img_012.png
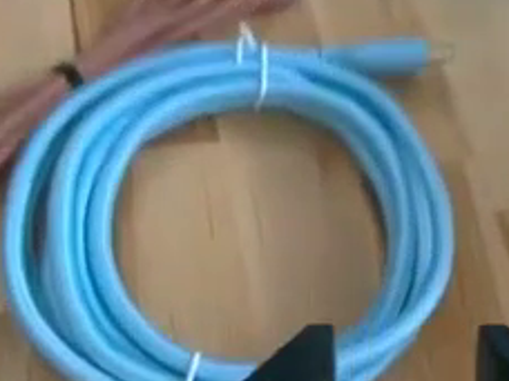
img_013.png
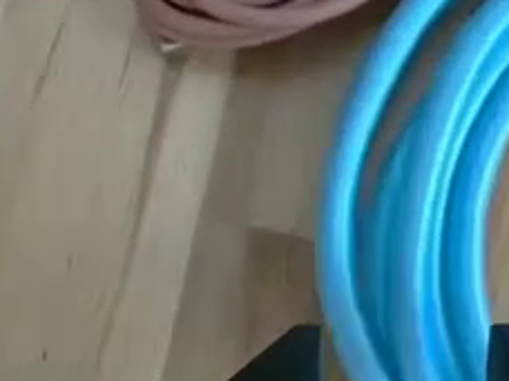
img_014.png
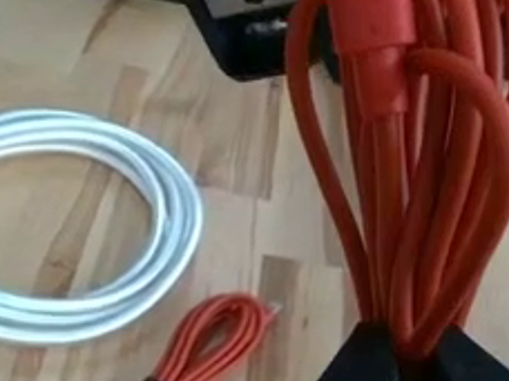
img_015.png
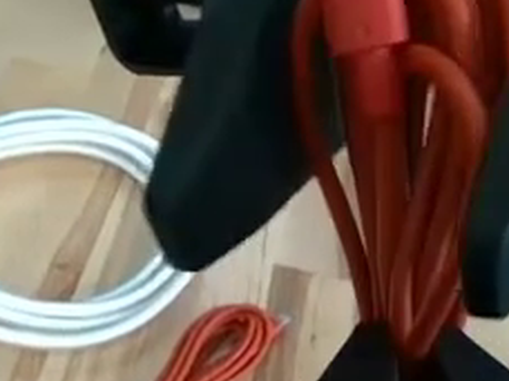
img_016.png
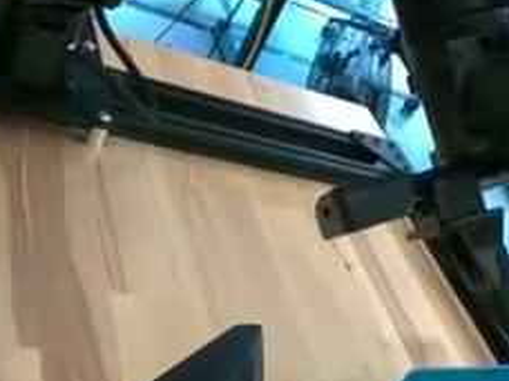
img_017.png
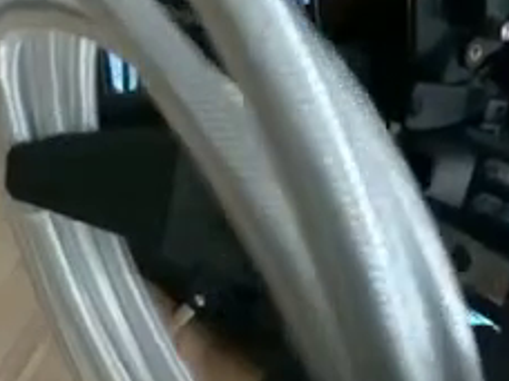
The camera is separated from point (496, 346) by 0.09 m.
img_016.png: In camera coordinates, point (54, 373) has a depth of 0.39 m.
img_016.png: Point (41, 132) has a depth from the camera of 0.55 m.
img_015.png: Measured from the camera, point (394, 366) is 0.09 m away.
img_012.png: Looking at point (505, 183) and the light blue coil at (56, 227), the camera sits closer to the light blue coil at (56, 227).
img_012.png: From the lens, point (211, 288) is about 0.22 m away.
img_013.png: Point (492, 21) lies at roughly 0.12 m from the camera.
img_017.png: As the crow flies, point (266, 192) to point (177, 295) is 0.53 m.
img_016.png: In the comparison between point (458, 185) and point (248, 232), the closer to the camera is point (458, 185).
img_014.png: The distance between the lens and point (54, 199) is 0.39 m.
